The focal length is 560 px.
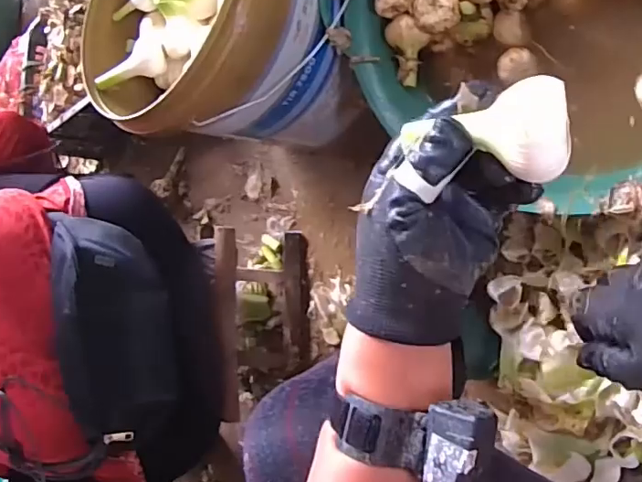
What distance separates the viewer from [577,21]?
1.875 feet

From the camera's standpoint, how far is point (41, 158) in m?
0.866

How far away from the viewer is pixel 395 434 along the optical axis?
29.9 cm

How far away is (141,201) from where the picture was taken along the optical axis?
738mm

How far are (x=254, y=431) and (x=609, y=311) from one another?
260 mm

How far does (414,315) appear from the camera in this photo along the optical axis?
30.4 centimetres

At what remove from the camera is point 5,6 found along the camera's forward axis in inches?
57.51

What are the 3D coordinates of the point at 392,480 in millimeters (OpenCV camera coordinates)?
(33, 136, 299)

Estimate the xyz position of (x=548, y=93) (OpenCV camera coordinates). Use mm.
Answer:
(110, -73, 254)

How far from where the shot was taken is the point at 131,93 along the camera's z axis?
2.282ft

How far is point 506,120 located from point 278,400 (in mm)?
263

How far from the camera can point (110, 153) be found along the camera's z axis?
1159 millimetres

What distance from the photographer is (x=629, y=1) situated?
52.5 cm

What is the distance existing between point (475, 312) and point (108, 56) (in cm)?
58.6

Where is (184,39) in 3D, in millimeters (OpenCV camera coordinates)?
(-180, -237, 654)
